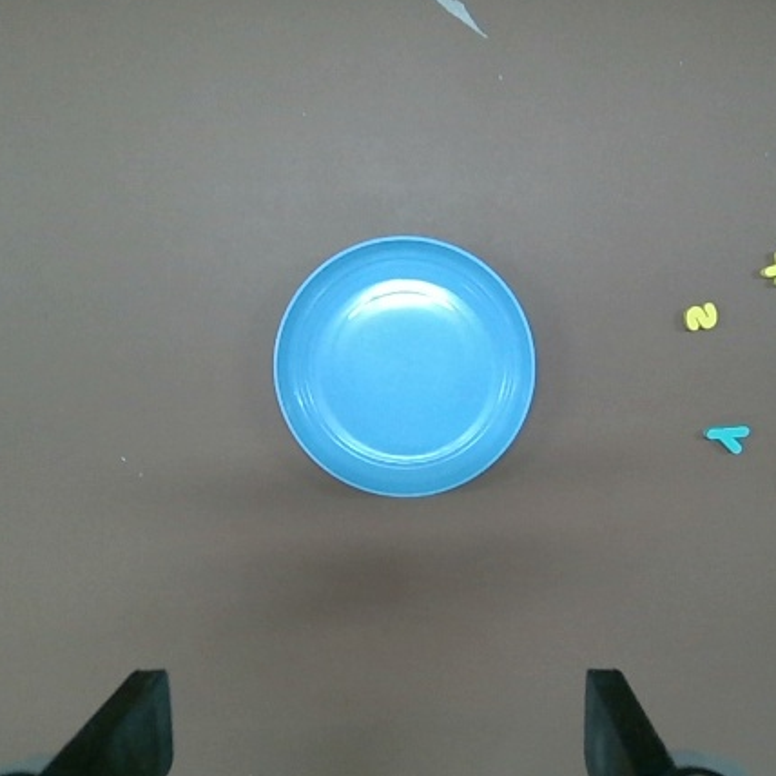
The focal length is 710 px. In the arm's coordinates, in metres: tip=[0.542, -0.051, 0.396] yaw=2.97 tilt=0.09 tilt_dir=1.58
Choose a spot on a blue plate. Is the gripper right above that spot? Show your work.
Blue plate: pixel (405, 356)
Where the gripper would land: (403, 410)
Offset right in the image ≈ 0.003 m
Offset up in the image ≈ 0.043 m
Image right, in the arm's axes = (cos(yaw), sin(yaw)) = (cos(2.97), sin(2.97)) = (-0.985, 0.171)
Image up, in the arm's axes = (-sin(yaw), cos(yaw)) = (-0.171, -0.985)
Move = offset right × image right + offset up × image up = 0.003 × (-0.985, 0.171) + 0.043 × (-0.171, -0.985) = (-0.010, -0.042) m
Target = tip + move = (0.542, -0.051) + (-0.010, -0.042) = (0.532, -0.093) m
Distance to move = √((-0.010)² + (-0.042)²) = 0.043 m
Lined up (within 0.02 m)? 0.043 ≥ 0.02, so no
